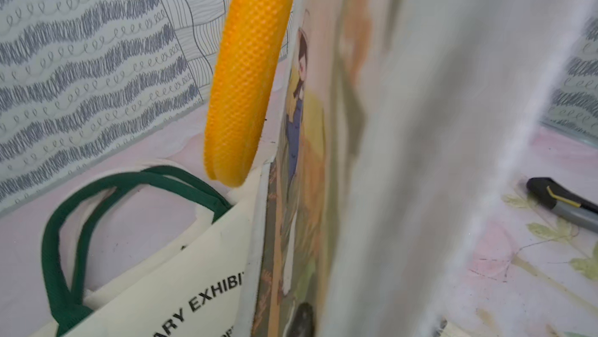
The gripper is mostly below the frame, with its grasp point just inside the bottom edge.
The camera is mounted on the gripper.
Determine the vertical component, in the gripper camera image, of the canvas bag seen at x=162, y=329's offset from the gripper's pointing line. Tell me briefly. Offset is 18.0cm down.
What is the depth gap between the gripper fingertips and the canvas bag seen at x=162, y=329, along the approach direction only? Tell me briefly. Looks like 11.7cm.
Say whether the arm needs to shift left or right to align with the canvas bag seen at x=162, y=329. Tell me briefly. I'd say left.
